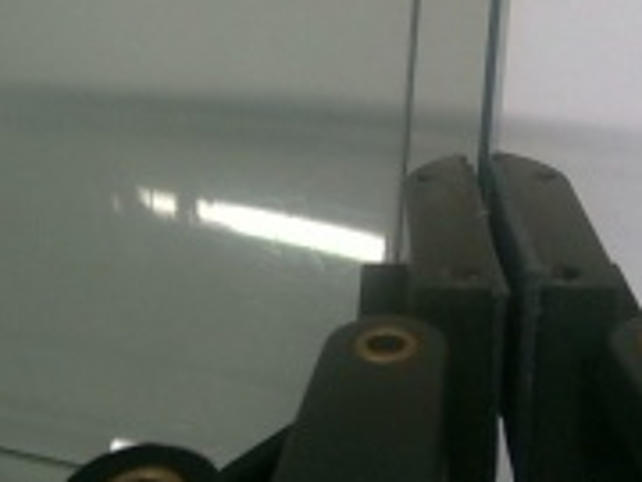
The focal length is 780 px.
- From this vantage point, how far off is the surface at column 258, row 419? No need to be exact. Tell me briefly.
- Somewhere near 7 inches.
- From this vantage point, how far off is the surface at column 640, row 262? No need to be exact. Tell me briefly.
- Somewhere near 6 inches.
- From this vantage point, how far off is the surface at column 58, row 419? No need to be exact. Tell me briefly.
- Somewhere near 7 inches.
